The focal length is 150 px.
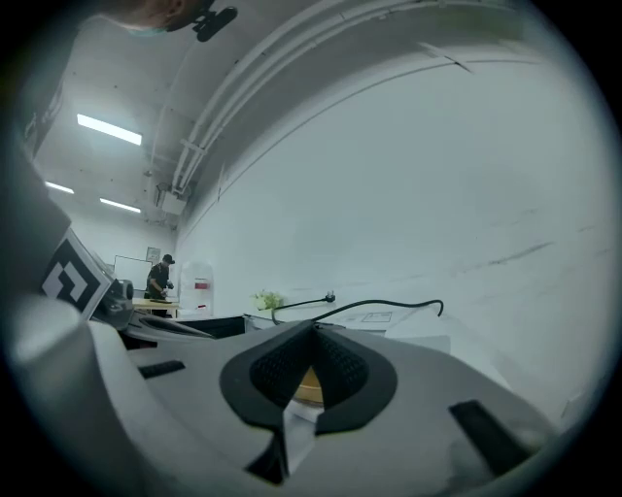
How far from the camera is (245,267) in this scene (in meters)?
0.98

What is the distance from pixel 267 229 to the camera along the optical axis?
2.978 feet

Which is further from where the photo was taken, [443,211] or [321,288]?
[321,288]

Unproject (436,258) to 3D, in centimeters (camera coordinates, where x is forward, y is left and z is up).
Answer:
(38.2, -39.7, -3.8)

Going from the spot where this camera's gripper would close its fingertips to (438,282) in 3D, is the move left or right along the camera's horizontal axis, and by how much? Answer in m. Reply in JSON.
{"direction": "right", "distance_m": 0.400}

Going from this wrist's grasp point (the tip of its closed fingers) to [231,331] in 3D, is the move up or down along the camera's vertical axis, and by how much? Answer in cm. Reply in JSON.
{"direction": "down", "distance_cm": 16.5}

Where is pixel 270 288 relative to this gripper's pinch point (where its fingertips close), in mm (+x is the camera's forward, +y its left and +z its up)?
(675, 221, -182)

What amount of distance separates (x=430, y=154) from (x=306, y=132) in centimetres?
84.1

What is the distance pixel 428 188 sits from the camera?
429 mm

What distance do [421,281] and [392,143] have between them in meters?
0.60

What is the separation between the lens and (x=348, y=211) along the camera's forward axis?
1.980ft

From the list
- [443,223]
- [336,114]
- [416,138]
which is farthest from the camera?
[336,114]

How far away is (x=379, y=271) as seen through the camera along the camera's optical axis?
484 mm

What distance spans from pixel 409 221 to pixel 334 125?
0.77 m

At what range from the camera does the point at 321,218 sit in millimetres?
678

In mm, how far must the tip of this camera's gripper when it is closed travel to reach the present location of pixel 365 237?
489

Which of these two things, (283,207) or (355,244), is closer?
(355,244)

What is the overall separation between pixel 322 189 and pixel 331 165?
0.15m

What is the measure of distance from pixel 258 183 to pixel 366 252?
1041mm

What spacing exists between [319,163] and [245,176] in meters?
0.96

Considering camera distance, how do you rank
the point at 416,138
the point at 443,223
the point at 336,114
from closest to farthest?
the point at 443,223
the point at 416,138
the point at 336,114

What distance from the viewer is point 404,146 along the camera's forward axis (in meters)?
0.50

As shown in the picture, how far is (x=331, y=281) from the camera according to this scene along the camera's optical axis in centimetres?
58.1

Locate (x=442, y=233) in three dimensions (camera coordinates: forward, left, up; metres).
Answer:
(0.383, -0.425, 0.043)

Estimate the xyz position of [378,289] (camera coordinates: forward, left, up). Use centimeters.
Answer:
(47.1, -23.1, -15.0)

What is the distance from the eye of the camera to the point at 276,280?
767 mm
